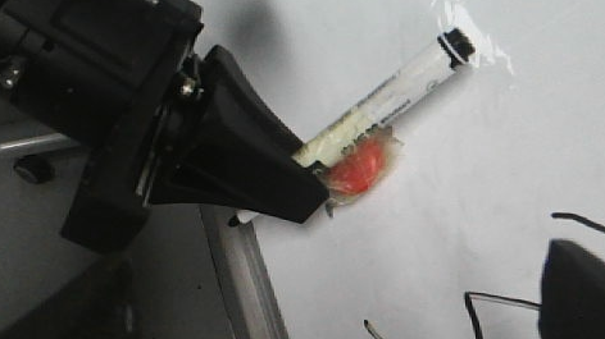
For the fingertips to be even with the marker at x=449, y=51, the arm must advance 14.1 centimeters.
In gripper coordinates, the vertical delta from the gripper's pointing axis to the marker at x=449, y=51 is 1.0 centimeters up.
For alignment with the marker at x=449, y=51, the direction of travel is right.
